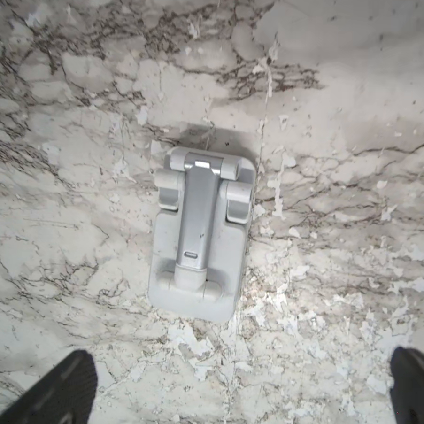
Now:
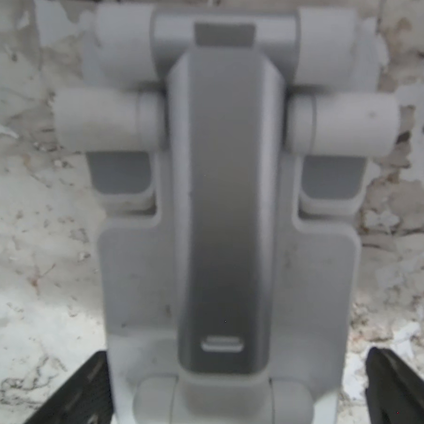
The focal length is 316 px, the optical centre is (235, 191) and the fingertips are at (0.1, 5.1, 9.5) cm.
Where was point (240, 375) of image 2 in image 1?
[194, 266]
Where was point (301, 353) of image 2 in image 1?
[221, 274]
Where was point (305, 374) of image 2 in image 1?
[221, 282]
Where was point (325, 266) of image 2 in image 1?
[232, 240]
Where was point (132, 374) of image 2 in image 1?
[158, 270]
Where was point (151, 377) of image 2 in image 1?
[165, 271]
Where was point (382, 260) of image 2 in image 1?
[268, 250]
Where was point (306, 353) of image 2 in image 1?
[223, 275]
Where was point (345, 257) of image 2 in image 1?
[239, 238]
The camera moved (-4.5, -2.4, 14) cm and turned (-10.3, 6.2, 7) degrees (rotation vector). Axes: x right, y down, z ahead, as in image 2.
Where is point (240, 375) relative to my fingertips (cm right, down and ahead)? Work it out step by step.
In image 1: (194, 266)
Lens distortion: small
With the camera's turn undone = (194, 266) rotated by (10.3, -6.2, -7) degrees = (166, 215)
Parallax in y = 215 - 375 = -160 px
Pixels from centre = 215 - 191 = 24 px
Depth = (focal length * move down - pixels from centre * move ahead) / parallax = (316 * (-2.4) - 24 * 14) / (-160) = (-758.4 - 336) / (-160) = -1094.4 / (-160) = 6.8 cm
Right of the camera: about 0.1 cm
Down from the camera: about 3.7 cm
Offset = (right, down, depth) - fingertips = (0.1, 3.7, 6.8) - (0.1, 5.1, 9.5) = (0.0, -1.4, -2.7) cm
Would closing now pinch that exact spot? no
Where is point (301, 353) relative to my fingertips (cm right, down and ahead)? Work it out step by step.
In image 1: (221, 274)
Lens distortion: small
With the camera's turn undone = (221, 274) rotated by (10.3, -6.2, -7) degrees = (194, 219)
Parallax in y = 219 - 353 = -134 px
Pixels from centre = 219 - 191 = 28 px
Depth = (focal length * move down - pixels from centre * move ahead) / parallax = (316 * (-2.4) - 28 * 14) / (-134) = (-758.4 - 392) / (-134) = -1150.4 / (-134) = 8.6 cm
Right of the camera: about 1.8 cm
Down from the camera: about 4.1 cm
Offset = (right, down, depth) - fingertips = (1.8, 4.1, 8.6) - (0.1, 5.1, 9.5) = (1.7, -1.0, -0.9) cm
Would closing now pinch that exact spot? maybe
